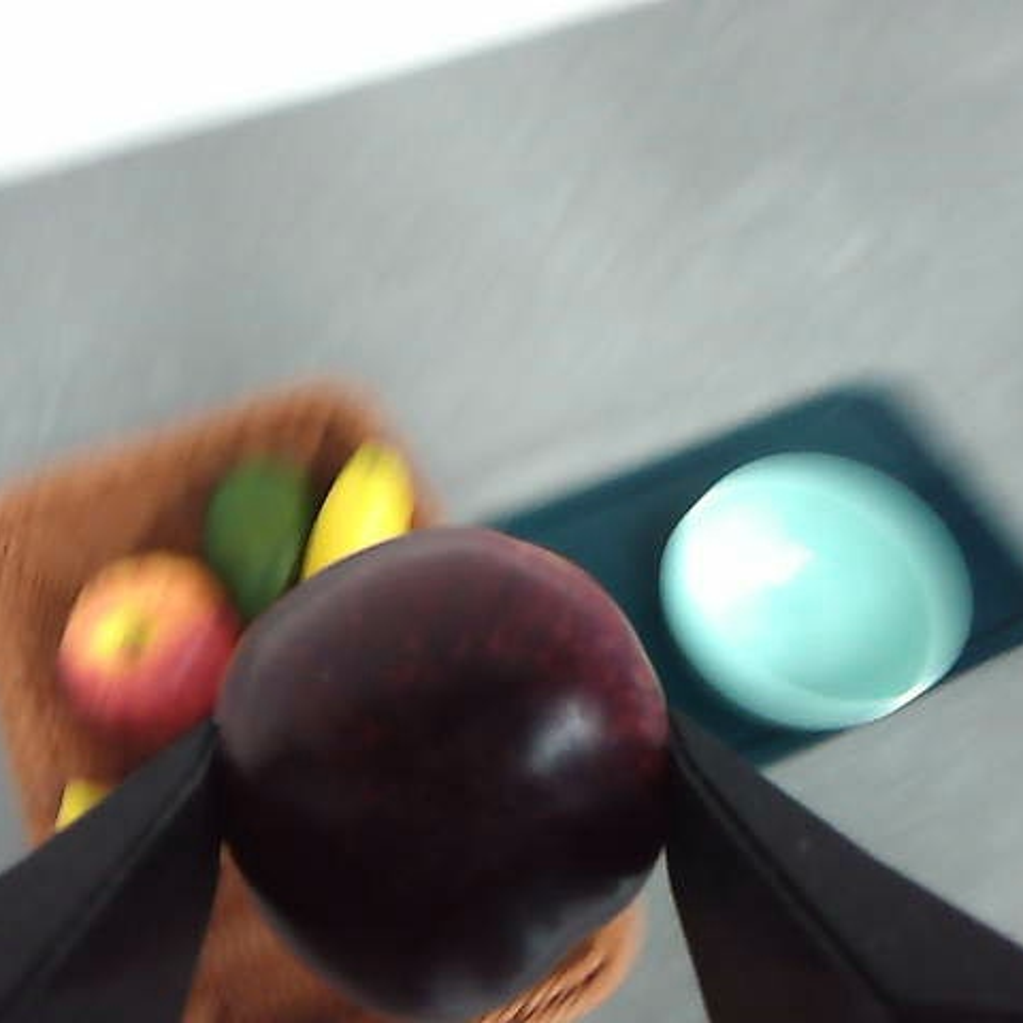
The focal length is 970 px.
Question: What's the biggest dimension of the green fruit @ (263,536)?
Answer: 2.8 inches

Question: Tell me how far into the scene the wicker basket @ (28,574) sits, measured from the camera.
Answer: 16.9 inches

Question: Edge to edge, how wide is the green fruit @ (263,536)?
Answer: 1.7 inches

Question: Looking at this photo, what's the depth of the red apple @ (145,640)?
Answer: 15.2 inches

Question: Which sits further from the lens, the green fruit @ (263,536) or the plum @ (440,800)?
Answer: the green fruit

